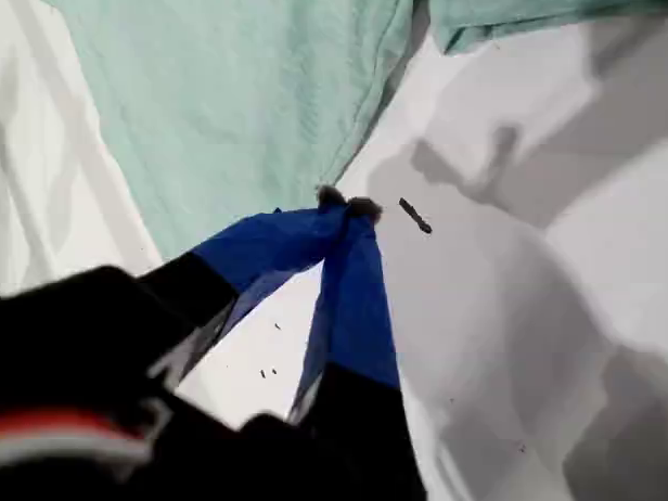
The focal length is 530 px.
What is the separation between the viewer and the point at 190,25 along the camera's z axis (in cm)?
26.2

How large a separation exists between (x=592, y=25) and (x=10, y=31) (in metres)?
0.420

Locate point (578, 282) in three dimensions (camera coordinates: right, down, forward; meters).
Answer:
(0.069, 0.009, 0.151)

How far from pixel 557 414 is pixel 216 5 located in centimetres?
22.0

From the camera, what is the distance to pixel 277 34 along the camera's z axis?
22.1 centimetres

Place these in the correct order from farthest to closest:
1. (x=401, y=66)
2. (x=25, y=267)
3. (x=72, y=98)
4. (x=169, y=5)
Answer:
(x=25, y=267)
(x=72, y=98)
(x=169, y=5)
(x=401, y=66)

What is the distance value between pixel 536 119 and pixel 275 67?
116 mm

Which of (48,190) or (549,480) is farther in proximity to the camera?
(48,190)

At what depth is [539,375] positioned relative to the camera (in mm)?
162

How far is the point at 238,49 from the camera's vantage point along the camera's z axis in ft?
0.788

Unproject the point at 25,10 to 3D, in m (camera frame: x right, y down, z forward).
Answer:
(-0.220, -0.171, 0.380)

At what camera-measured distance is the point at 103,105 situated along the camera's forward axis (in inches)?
12.80

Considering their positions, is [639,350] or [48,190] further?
[48,190]

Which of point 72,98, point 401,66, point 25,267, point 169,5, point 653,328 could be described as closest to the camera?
point 653,328

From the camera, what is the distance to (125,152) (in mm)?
319

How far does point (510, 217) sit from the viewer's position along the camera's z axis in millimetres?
161

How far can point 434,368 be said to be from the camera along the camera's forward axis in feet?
0.615

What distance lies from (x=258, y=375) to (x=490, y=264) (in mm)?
139

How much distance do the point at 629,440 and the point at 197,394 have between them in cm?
22.1

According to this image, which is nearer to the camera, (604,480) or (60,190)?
(604,480)

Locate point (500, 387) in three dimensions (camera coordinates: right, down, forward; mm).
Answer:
(53, 44, 172)

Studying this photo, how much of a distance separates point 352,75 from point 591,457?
14.7cm

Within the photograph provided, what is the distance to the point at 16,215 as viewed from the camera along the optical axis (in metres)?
0.448
